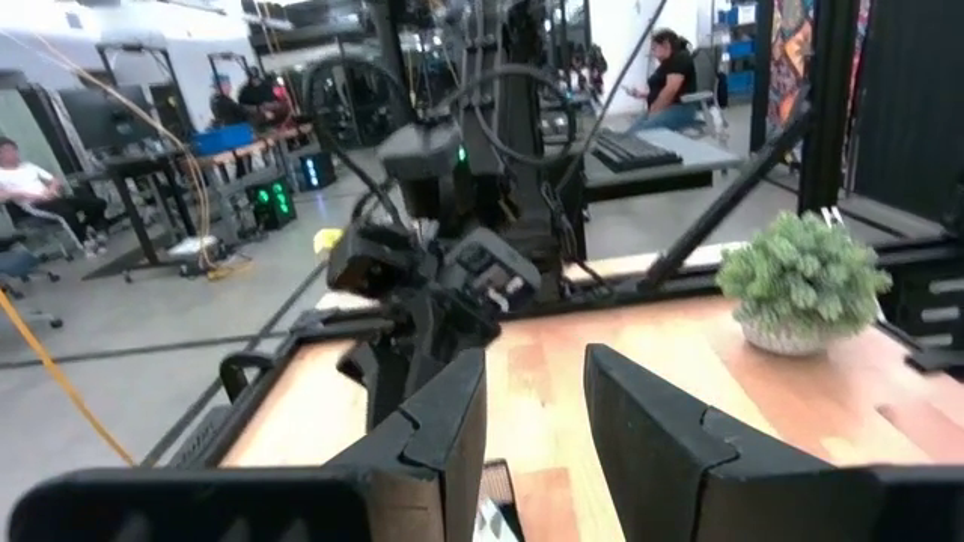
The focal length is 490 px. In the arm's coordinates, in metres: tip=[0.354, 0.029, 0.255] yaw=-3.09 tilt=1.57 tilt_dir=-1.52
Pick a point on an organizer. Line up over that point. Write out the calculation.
Organizer: at (497, 484)
Where the gripper would land: below the picture
Error right in the picture ≈ -0.034 m
Error up in the picture ≈ 0.209 m
Picture right, in the arm's axes = (cos(yaw), sin(yaw)) = (cos(-3.09), sin(-3.09)) = (-0.999, -0.052)
Picture up, in the arm's axes = (-sin(yaw), cos(yaw)) = (0.052, -0.999)
Move = error right * picture right + error up * picture up = -0.034 * (-0.999, -0.052) + 0.209 * (0.052, -0.999) = (0.045, -0.207) m
Goal = tip + move = (0.354, 0.029) + (0.045, -0.207) = (0.399, -0.178) m
Distance to move = sqrt(0.045^2 + (-0.207)^2) = 0.212 m
Lined up before the move (within 0.02 m)? 0.212 >= 0.02, so no
